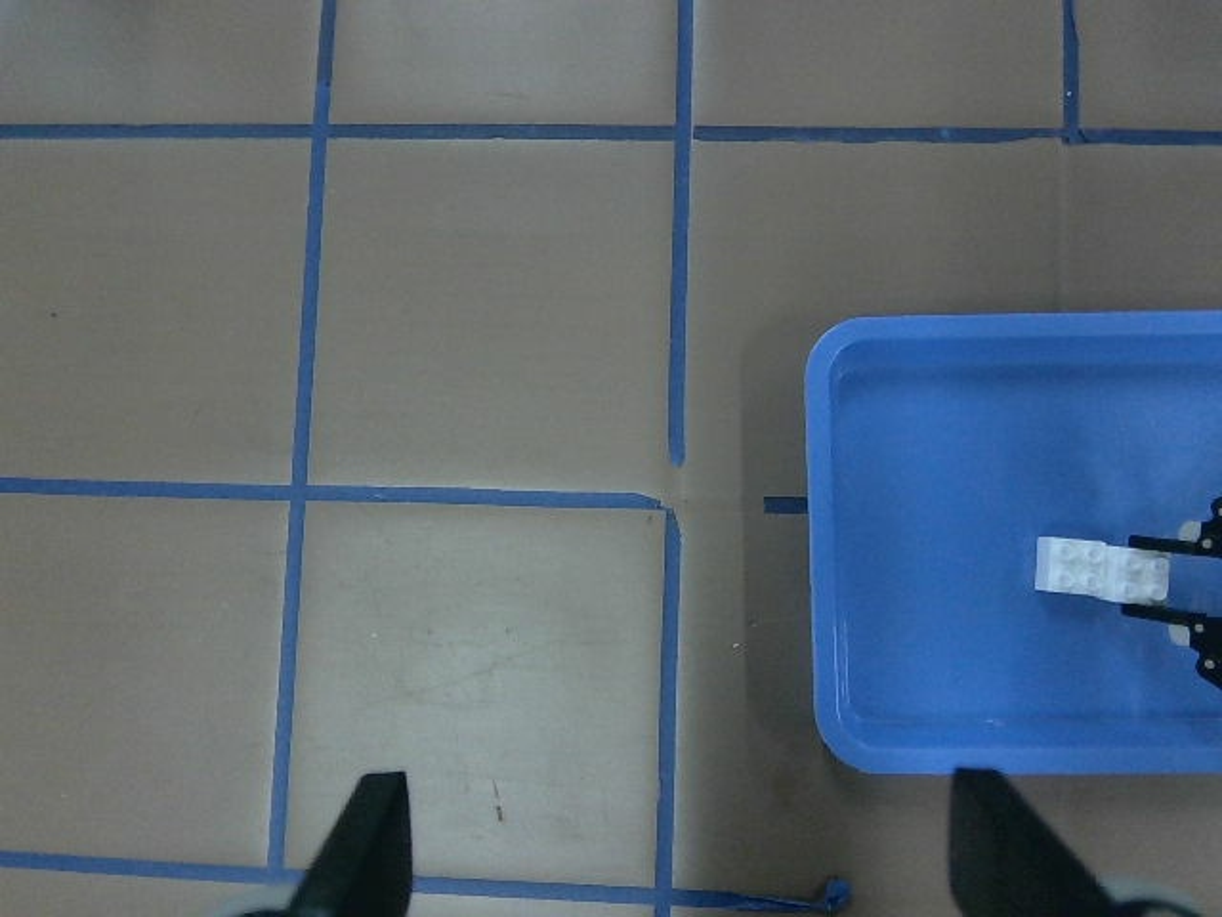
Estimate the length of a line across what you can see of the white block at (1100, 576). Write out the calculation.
Actual size ≈ 3.1 cm
Edge pixels: (1097, 597), (1106, 544)
Apparent size = √((1106 − 1097)² + (597 − 544)²) = 54 px
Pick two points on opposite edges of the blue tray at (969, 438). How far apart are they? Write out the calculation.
Actual size ≈ 26.1 cm
Edge pixels: (1013, 316), (1019, 771)
Apparent size = √((1019 − 1013)² + (771 − 316)²) = 455 px
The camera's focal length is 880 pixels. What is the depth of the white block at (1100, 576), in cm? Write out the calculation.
Distance = focal length × actual size / apparent size = 880 × 3.1 / 54 = 50.5 cm
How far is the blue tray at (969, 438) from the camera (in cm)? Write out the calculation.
Distance = focal length × actual size / apparent size = 880 × 26.1 / 455 = 50.5 cm
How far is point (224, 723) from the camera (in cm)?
56.0
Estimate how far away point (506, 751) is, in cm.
54.9
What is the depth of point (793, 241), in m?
0.566
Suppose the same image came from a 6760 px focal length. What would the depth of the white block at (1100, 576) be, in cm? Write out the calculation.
Distance = focal length × actual size / apparent size = 6760 × 3.1 / 54 = 388.1 cm
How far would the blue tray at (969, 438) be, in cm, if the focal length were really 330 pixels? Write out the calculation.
Distance = focal length × actual size / apparent size = 330 × 26.1 / 455 = 18.9 cm
